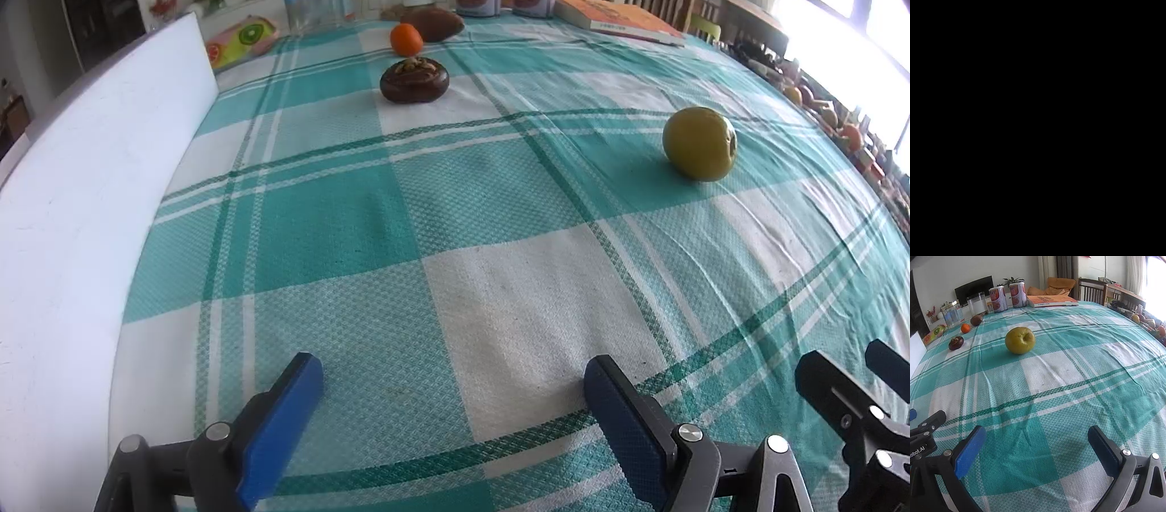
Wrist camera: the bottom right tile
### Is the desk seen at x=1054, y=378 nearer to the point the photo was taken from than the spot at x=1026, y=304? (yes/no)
yes

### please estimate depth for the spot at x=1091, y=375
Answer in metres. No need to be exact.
~0.16 m

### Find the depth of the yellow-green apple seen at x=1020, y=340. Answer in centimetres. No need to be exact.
~18 cm

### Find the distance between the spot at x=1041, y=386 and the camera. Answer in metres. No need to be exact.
~0.15 m

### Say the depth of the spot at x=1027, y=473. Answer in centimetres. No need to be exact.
~9 cm

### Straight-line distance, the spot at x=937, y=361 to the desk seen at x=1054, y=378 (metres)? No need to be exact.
~0.30 m

